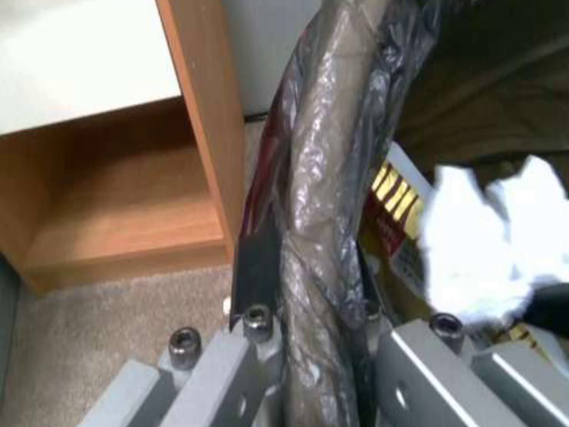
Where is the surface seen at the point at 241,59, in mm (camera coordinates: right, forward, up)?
(-89, 772, 238)

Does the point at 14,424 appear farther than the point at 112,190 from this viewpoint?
No

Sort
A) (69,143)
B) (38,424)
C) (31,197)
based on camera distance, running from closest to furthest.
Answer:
(38,424), (31,197), (69,143)

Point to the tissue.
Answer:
(497, 239)

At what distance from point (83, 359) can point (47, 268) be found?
143 mm

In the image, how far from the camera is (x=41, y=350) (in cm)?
62.9

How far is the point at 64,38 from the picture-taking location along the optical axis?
1.219ft

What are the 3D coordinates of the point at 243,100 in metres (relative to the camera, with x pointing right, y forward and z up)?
(-0.092, 0.833, 0.187)

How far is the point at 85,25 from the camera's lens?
0.366m

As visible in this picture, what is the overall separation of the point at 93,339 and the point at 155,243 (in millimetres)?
168

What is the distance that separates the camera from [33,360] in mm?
620

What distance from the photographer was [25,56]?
14.95 inches

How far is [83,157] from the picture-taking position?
77.2cm

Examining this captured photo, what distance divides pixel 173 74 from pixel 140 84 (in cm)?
3.9

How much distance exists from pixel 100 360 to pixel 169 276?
0.154 meters

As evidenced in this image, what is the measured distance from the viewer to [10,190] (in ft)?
2.031

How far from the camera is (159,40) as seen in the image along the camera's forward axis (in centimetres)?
38.4

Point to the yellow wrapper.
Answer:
[396,200]

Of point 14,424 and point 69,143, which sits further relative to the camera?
point 69,143
